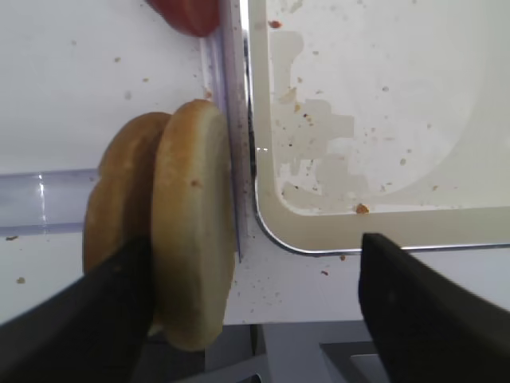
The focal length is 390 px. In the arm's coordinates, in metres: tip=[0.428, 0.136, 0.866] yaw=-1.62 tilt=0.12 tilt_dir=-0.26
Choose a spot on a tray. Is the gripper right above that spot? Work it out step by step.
Tray: at (379, 111)
Going straight down, the gripper lands at: (253, 195)
Gap right in the picture ≈ 0.064 m
Gap up in the picture ≈ 0.037 m
Picture right, in the arm's axes = (cos(yaw), sin(yaw)) = (cos(-1.62), sin(-1.62)) = (-0.049, -0.999)
Picture up, in the arm's axes = (-sin(yaw), cos(yaw)) = (0.999, -0.049)
Move = gap right * picture right + gap up * picture up = 0.064 * (-0.049, -0.999) + 0.037 * (0.999, -0.049) = (0.034, -0.066) m
Target = tip + move = (0.428, 0.136) + (0.034, -0.066) = (0.462, 0.070) m
Length of the move = sqrt(0.034^2 + (-0.066)^2) = 0.074 m
Lined up (within 0.02 m)? 0.074 >= 0.02, so no
